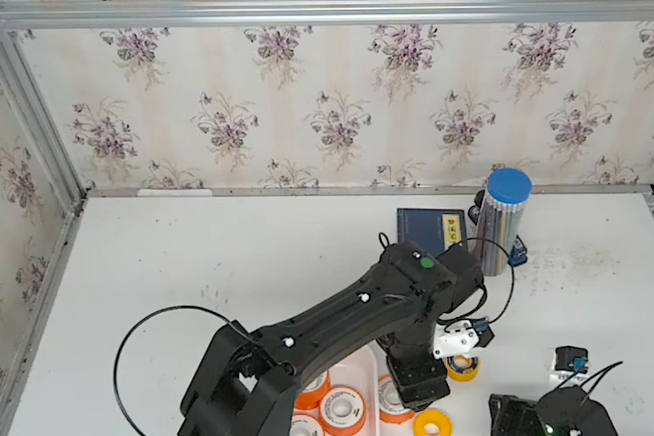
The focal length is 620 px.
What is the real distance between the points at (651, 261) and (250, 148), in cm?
78.2
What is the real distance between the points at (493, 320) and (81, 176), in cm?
87.2
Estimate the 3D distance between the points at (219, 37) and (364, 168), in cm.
37.2
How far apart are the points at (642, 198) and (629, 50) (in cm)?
31.8
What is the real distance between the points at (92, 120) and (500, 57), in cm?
74.4
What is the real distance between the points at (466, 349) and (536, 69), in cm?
54.7
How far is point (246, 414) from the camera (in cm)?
53.9
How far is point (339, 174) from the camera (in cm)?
124.6
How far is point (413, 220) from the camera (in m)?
1.18
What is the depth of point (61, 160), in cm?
117.9
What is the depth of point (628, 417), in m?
0.94
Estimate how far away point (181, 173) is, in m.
1.24
